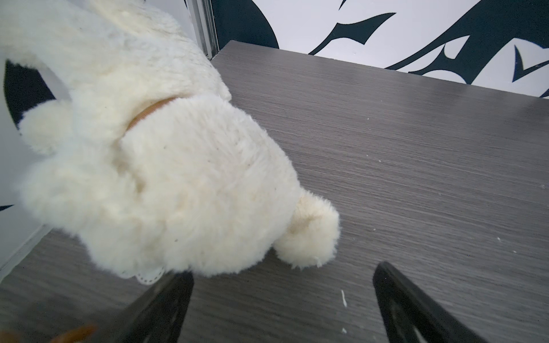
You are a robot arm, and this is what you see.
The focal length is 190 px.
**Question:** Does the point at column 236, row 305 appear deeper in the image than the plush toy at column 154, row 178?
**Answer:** yep

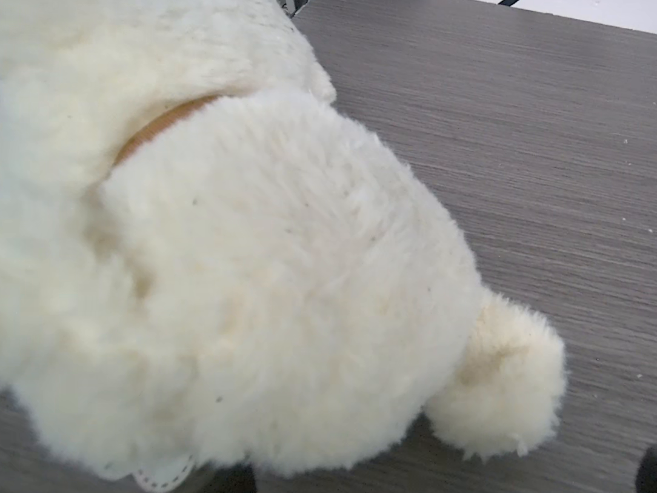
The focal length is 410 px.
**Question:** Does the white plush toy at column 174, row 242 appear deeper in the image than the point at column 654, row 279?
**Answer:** nope

